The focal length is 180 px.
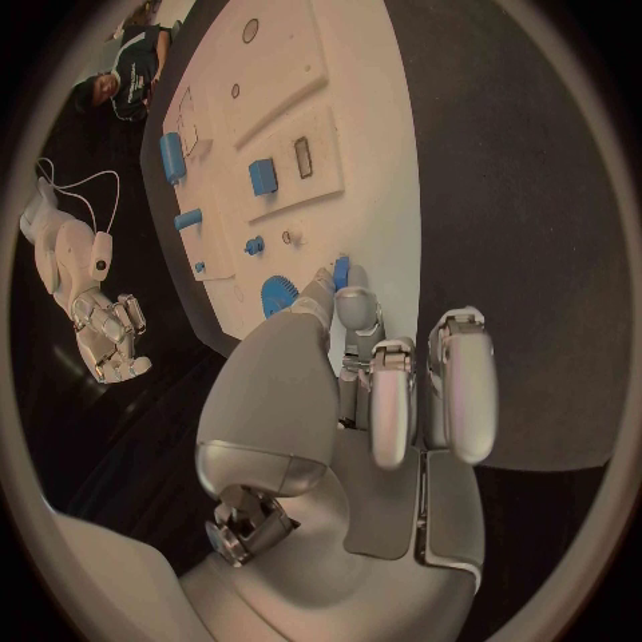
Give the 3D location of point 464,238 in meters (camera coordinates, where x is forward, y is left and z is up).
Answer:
(0.096, -0.094, 0.045)

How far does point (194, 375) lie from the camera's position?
817 millimetres

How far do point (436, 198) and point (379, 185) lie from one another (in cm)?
4.0

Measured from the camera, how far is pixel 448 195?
0.090 m

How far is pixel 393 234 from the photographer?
0.397 feet

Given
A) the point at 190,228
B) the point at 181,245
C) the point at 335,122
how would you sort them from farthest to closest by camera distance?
the point at 181,245
the point at 190,228
the point at 335,122

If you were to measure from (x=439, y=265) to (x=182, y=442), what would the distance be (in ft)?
2.962

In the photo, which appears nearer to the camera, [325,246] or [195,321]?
[325,246]

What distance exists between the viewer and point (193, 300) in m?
0.427

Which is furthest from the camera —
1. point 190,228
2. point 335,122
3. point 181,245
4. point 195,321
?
point 195,321

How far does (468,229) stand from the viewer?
0.092 meters

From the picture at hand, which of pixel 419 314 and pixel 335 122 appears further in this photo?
pixel 419 314

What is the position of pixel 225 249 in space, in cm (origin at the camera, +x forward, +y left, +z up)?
(22.6, 14.0, 8.2)

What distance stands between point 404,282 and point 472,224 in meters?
0.063

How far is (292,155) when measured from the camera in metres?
0.120

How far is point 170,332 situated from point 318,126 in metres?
0.961

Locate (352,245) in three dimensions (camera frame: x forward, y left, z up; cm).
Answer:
(14.2, -2.2, 5.0)

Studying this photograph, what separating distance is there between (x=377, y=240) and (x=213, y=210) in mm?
216

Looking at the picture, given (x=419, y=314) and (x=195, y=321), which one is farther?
(x=195, y=321)

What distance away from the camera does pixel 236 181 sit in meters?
0.163

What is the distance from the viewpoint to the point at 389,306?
15.1 centimetres

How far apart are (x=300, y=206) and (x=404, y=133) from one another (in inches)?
3.79

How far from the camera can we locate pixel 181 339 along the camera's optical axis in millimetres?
754
